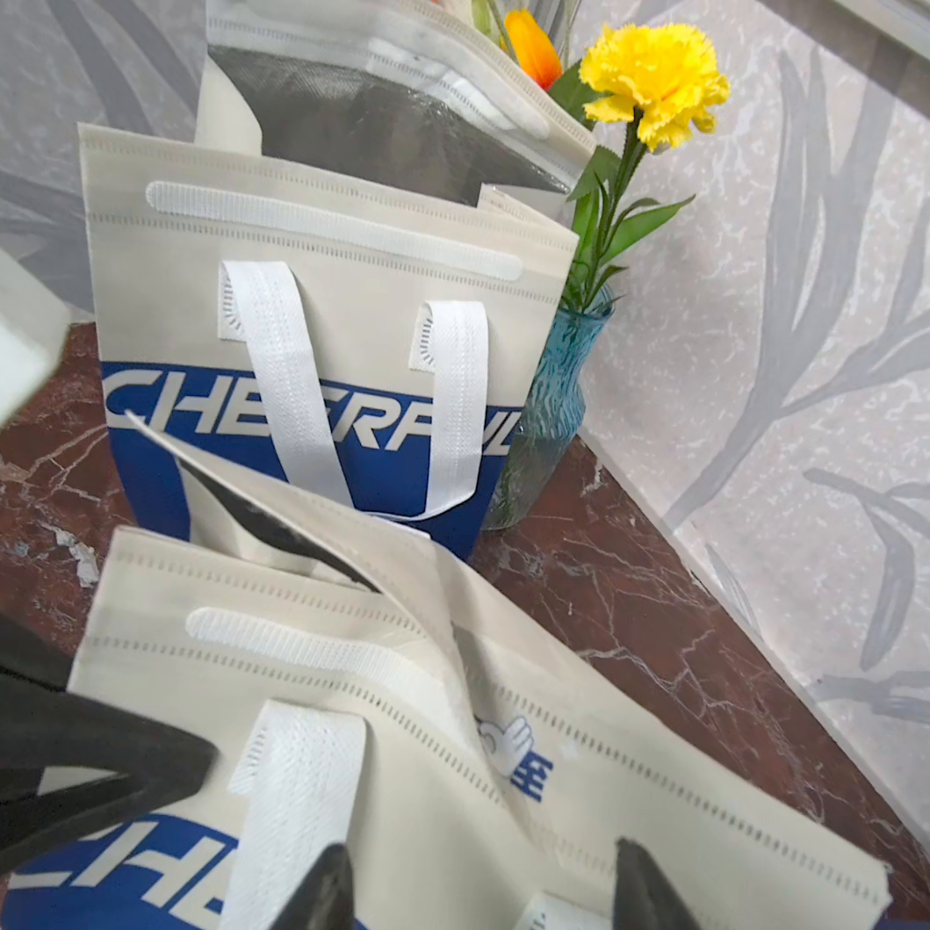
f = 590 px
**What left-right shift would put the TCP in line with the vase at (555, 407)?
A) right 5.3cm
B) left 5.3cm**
A)

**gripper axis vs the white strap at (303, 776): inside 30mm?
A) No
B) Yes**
A)

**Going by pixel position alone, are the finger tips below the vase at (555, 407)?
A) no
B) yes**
B)

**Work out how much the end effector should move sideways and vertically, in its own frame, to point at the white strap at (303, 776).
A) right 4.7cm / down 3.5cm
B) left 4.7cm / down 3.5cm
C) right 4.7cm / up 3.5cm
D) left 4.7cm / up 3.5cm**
B)

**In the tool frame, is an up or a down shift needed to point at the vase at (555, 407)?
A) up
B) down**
B)

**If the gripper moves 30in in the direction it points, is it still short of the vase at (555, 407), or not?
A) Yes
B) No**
B)

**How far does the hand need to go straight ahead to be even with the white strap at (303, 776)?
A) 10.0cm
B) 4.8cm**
B)

